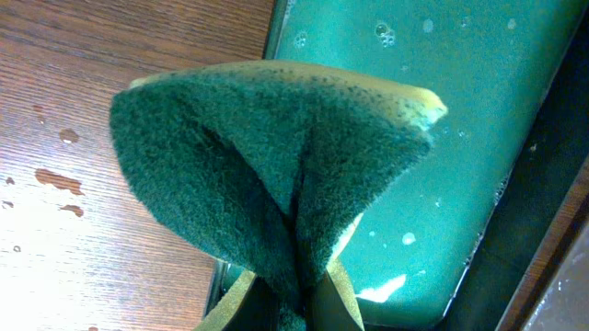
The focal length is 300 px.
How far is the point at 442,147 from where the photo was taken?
0.643 ft

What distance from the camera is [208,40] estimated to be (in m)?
0.167

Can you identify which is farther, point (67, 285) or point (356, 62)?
point (67, 285)

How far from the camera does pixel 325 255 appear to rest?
0.233 ft

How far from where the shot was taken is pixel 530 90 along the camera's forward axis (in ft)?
0.621

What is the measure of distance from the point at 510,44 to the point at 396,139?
177mm

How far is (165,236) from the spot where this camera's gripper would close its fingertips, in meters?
0.133

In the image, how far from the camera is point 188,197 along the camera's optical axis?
0.229 feet

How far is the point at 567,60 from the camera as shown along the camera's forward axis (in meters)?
0.182

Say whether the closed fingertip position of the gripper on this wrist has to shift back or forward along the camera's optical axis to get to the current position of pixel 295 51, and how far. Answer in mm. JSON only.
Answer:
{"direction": "forward", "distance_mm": 74}

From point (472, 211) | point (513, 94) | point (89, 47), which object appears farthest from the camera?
point (472, 211)

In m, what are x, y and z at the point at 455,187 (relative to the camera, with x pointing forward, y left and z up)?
(0.204, -0.110, -0.014)

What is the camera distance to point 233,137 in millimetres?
69

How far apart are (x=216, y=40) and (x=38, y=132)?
0.381 ft

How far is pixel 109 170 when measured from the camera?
181 millimetres

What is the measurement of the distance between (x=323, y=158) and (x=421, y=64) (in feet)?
0.477

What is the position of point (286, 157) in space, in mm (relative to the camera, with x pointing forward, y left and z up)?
(70, 2, 2)

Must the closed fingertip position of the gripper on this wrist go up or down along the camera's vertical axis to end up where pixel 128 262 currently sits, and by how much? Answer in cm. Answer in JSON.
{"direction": "down", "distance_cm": 3.1}

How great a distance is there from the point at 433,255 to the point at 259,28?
19.3 centimetres

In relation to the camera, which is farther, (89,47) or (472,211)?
(472,211)

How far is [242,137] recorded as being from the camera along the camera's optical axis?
0.069 meters

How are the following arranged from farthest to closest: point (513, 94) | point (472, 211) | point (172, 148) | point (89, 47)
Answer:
point (472, 211) → point (513, 94) → point (89, 47) → point (172, 148)

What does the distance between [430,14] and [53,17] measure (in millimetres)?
207

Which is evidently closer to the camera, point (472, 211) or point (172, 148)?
point (172, 148)

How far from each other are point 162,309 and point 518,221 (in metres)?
0.249

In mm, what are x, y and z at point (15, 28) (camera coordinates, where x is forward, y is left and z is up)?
(156, 147, 73)

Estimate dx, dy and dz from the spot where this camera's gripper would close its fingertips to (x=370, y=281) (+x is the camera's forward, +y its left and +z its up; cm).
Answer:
(12.3, -5.6, -5.1)
